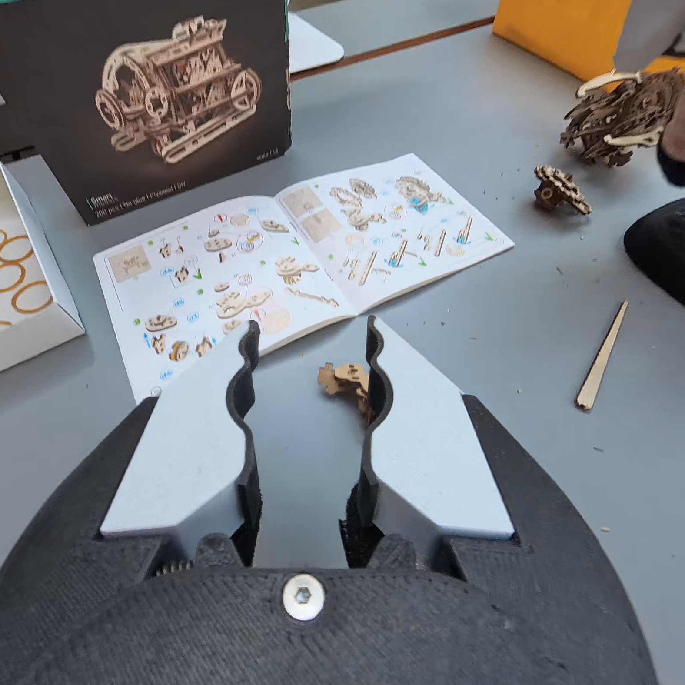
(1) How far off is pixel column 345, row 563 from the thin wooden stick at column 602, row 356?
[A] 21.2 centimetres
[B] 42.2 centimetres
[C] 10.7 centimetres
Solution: A
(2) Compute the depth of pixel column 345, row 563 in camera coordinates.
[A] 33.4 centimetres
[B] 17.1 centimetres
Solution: B
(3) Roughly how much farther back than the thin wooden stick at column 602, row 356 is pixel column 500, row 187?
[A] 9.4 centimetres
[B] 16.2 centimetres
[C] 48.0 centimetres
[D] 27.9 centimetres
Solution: A
